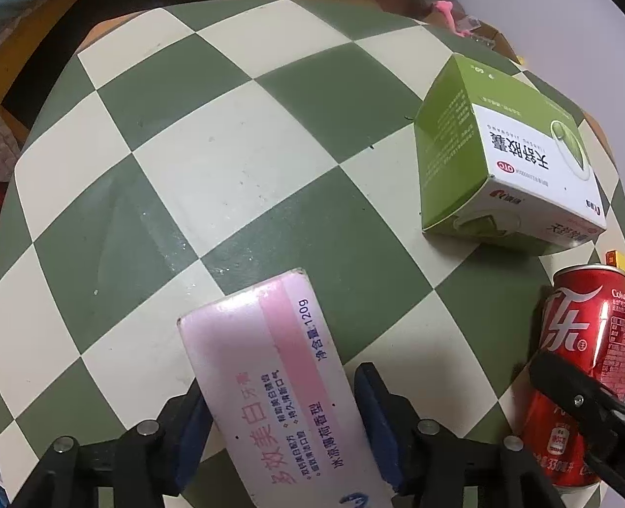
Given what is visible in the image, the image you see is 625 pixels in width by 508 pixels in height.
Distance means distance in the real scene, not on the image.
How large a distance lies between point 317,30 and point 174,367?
0.234 metres

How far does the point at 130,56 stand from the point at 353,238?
0.207m

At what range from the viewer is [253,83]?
0.158m

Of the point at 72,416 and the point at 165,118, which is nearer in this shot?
the point at 72,416

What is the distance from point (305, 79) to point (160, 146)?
94mm

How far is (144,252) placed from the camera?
0.423 feet

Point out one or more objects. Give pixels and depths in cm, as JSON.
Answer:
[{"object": "torn pink-and-white toothpaste carton", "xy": [279, 398], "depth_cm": 9.1}]

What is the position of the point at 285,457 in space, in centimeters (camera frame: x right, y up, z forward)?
(-0.8, -6.9, 8.6)

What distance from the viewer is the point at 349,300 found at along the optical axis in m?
0.136

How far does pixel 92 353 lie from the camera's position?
0.373ft

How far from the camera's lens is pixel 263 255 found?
135 millimetres

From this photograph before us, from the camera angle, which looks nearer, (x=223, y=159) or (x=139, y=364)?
(x=139, y=364)

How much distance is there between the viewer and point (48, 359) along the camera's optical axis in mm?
108

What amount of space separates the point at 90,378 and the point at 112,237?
2.87 inches

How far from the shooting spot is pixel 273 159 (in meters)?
0.147

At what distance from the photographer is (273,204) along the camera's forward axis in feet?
0.465

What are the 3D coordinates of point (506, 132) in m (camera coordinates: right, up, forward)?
(0.080, 0.052, 0.098)

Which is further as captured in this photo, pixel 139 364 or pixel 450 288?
pixel 450 288
